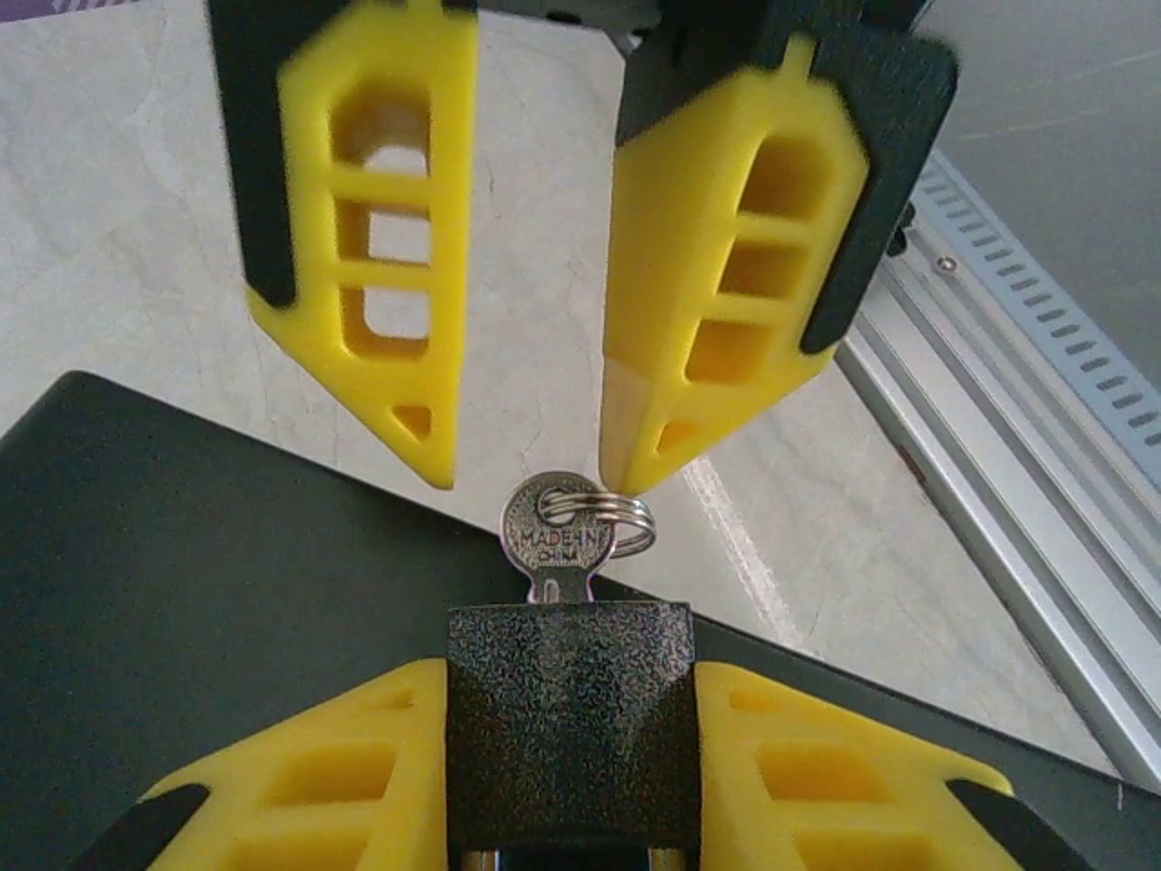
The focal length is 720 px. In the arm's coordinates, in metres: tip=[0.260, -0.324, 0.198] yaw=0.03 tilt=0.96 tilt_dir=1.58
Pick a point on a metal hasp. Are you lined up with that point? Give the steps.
Metal hasp: pixel (574, 761)
Going straight down, the gripper lands at: (576, 707)
Gap right in the image: about -0.001 m
Gap up in the image: about -0.007 m
Image right, in the arm's axes = (cos(yaw), sin(yaw)) = (cos(0.03), sin(0.03)) = (1.000, 0.030)
Image up, in the arm's axes = (-sin(yaw), cos(yaw)) = (-0.030, 1.000)
Move = gap right * image right + gap up * image up = -0.001 * (1.000, 0.030) + (-0.007) * (-0.030, 1.000) = (-0.001, -0.007) m
Goal = tip + move = (0.260, -0.324) + (-0.001, -0.007) = (0.259, -0.331) m
Distance to move = sqrt((-0.001)^2 + (-0.007)^2) = 0.007 m
Lined up (within 0.02 m)? 0.007 < 0.02, so yes
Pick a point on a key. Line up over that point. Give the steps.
Key: pixel (563, 552)
Going straight down, the gripper lands at: (576, 707)
Gap right in the image: about -0.002 m
Gap up in the image: about 0.020 m
Image right, in the arm's axes = (cos(yaw), sin(yaw)) = (cos(0.03), sin(0.03)) = (1.000, 0.030)
Image up, in the arm's axes = (-sin(yaw), cos(yaw)) = (-0.030, 1.000)
Move = gap right * image right + gap up * image up = -0.002 * (1.000, 0.030) + 0.020 * (-0.030, 1.000) = (-0.003, 0.020) m
Goal = tip + move = (0.260, -0.324) + (-0.003, 0.020) = (0.257, -0.304) m
Distance to move = sqrt((-0.003)^2 + 0.020^2) = 0.02022 m
Lined up before moving (within 0.02 m)? 0.02022 >= 0.02, so no
